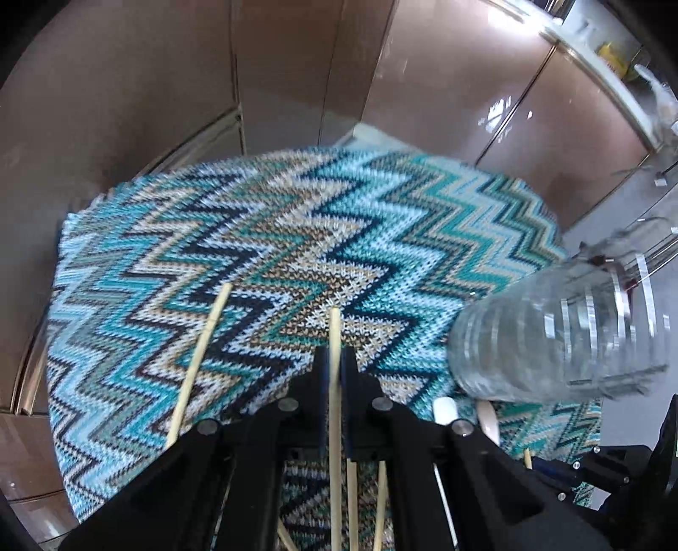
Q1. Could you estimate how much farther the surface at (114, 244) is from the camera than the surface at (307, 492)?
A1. approx. 34 millimetres

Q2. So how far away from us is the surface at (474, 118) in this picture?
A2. approx. 614 millimetres

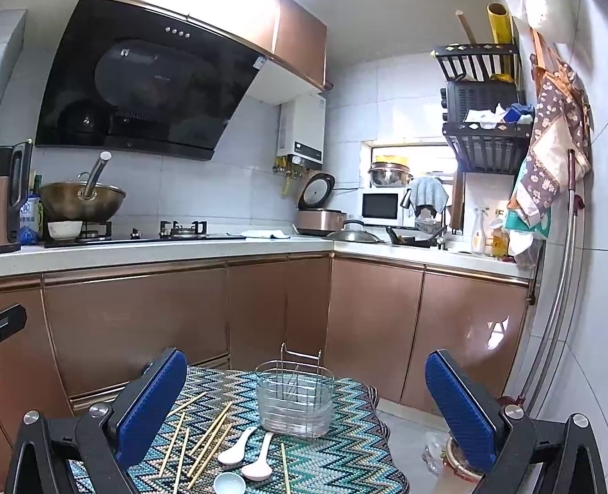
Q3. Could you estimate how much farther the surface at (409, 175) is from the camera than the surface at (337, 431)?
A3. approx. 1226 millimetres

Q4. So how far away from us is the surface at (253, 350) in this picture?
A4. approx. 993 millimetres

